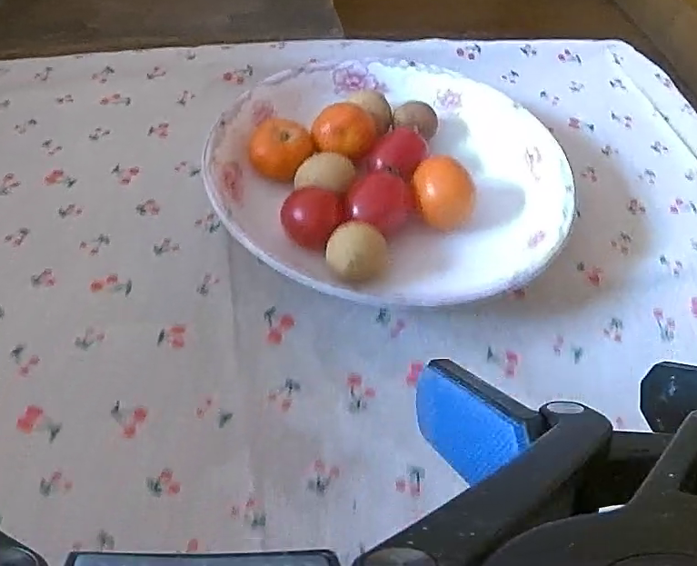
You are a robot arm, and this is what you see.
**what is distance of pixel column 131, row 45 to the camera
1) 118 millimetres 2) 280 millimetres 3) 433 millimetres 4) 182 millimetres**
3) 433 millimetres

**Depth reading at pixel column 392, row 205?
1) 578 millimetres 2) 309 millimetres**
2) 309 millimetres

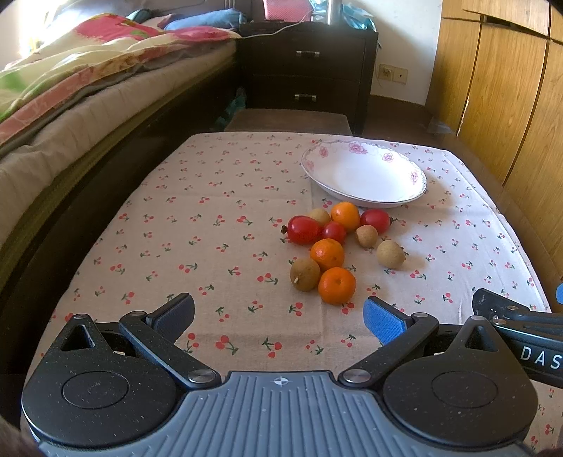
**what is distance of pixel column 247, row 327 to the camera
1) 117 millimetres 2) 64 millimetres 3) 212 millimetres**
3) 212 millimetres

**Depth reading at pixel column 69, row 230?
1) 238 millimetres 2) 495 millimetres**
1) 238 millimetres

